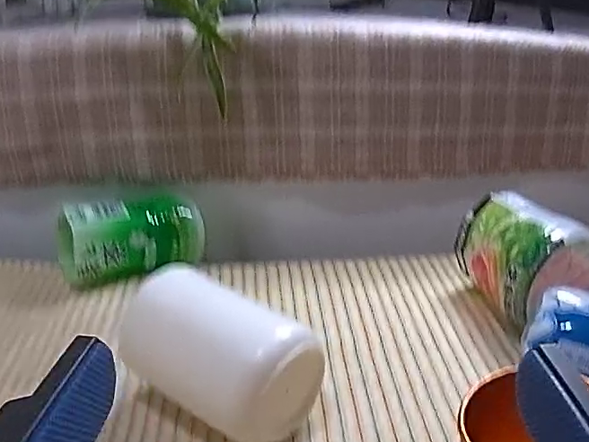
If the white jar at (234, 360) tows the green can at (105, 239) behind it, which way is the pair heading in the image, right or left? Right
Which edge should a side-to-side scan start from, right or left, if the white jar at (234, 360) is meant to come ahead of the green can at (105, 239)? Right
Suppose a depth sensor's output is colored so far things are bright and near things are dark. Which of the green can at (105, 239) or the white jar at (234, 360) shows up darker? The white jar
